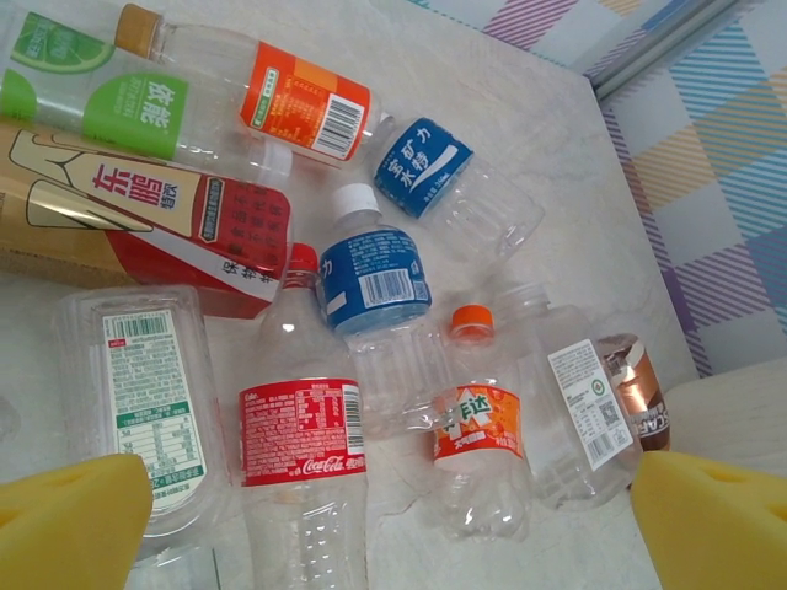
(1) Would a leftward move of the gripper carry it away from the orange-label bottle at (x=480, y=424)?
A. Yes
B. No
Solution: A.
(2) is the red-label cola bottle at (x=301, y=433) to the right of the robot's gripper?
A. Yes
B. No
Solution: B.
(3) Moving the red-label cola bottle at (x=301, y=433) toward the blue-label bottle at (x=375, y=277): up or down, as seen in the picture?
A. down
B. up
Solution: B.
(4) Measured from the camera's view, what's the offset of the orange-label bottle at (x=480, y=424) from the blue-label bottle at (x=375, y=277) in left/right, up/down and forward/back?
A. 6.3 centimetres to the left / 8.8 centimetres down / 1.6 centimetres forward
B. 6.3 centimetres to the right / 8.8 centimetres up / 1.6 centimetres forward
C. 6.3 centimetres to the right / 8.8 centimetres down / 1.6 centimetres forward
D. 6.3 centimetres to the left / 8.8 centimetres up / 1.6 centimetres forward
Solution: C.
